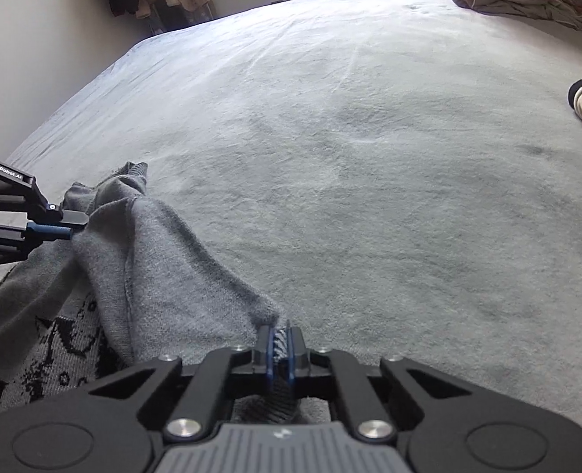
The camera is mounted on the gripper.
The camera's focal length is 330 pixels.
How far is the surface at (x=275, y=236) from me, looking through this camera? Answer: Looks like 20.8cm.
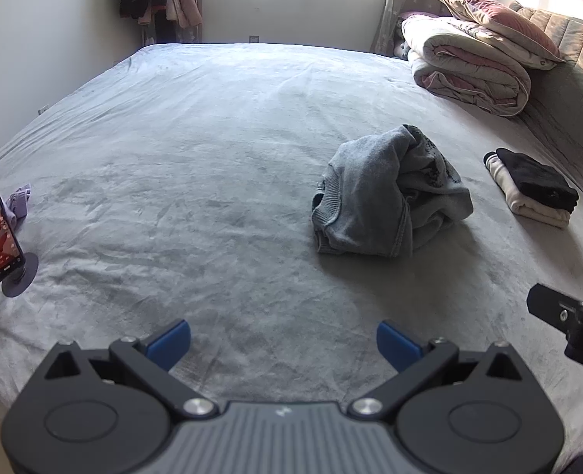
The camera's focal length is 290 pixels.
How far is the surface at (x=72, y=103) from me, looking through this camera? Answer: Looks like 74.7cm.
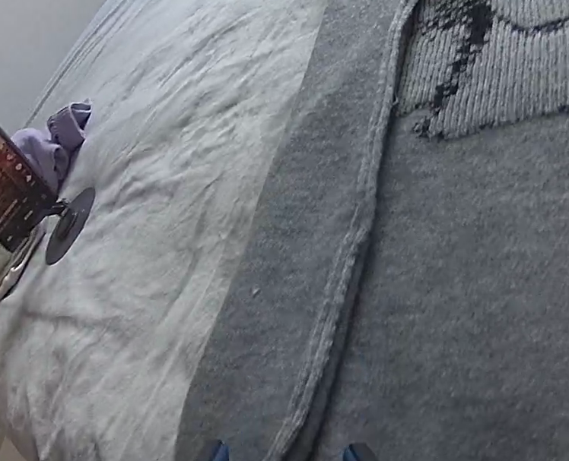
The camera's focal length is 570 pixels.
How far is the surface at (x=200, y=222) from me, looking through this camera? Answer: Looks like 31.6cm.
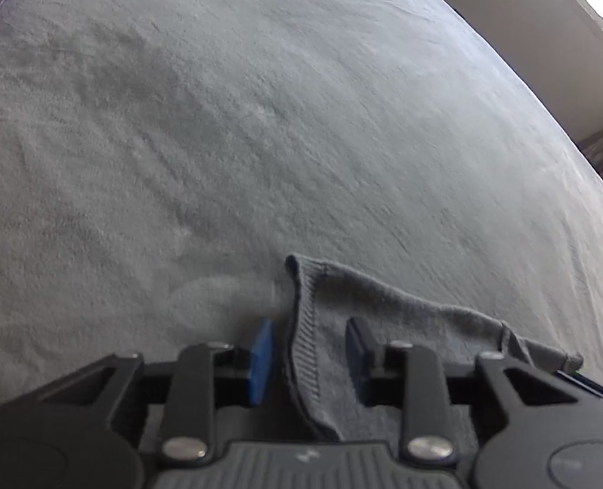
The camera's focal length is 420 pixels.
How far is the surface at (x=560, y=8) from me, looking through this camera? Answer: Looks like 163.0cm.
